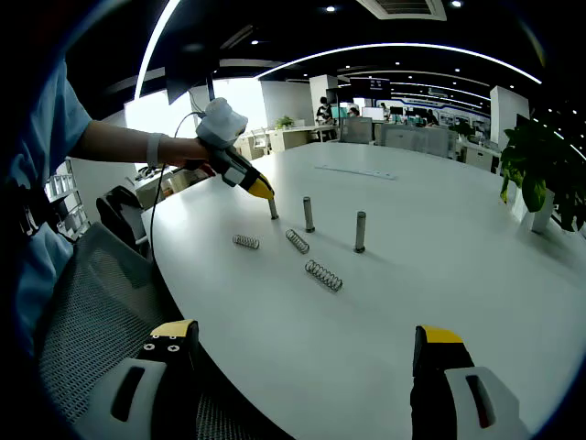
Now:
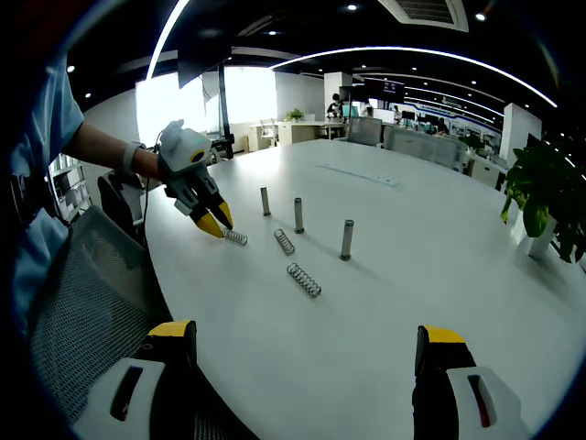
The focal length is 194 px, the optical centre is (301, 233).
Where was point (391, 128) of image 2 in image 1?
[382, 125]
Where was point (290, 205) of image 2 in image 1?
[297, 206]
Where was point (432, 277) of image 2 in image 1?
[444, 259]
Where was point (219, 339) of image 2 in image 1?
[244, 343]
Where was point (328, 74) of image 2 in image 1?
[313, 78]
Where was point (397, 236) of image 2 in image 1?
[405, 225]
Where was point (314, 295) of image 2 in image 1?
[336, 289]
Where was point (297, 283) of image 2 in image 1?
[316, 279]
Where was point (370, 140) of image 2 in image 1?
[362, 139]
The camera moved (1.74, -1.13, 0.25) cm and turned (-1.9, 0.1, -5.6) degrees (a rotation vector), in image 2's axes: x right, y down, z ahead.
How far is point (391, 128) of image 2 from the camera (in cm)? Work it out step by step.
In image 1: (382, 125)
Lens distortion: too large to triangulate
Depth ≈ 98.0 cm
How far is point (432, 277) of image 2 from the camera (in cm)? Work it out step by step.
In image 1: (444, 259)
Lens distortion: too large to triangulate
Depth ≈ 22.5 cm
